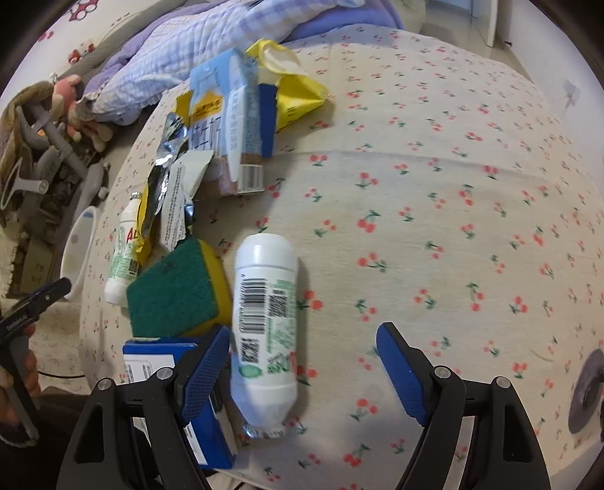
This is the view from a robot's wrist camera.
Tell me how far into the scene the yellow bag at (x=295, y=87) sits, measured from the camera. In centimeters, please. approximately 16 cm
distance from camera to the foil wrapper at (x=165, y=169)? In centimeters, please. approximately 16 cm
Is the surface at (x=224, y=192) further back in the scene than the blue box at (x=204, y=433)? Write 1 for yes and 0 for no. 1
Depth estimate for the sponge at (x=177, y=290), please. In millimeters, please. approximately 138 mm
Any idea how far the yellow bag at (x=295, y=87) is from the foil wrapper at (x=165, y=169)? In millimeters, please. approximately 130 mm
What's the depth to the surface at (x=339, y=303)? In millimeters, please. approximately 142 mm
